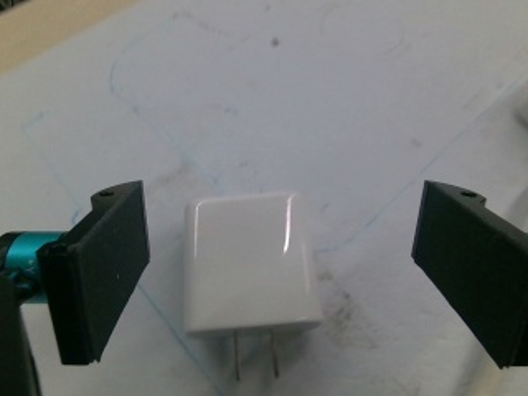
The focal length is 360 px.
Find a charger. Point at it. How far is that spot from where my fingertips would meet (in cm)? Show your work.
Where the fingertips would meet: at (279, 221), depth ≈ 11.4 cm
Charger: at (249, 282), depth ≈ 12.4 cm
Ahead = object depth - fingertip depth = 12.4 - 11.4 = 1.0 cm
Right of the fingertips ≈ -0.9 cm
Down from the fingertips ≈ 2.2 cm
Straight-line distance = sqrt(ahead^2 + right^2 + down^2) = sqrt(1.0^2 + (-0.9)^2 + 2.2^2) = 2.6 cm
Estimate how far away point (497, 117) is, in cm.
18.3
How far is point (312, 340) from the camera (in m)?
0.138
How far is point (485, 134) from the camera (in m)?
0.179
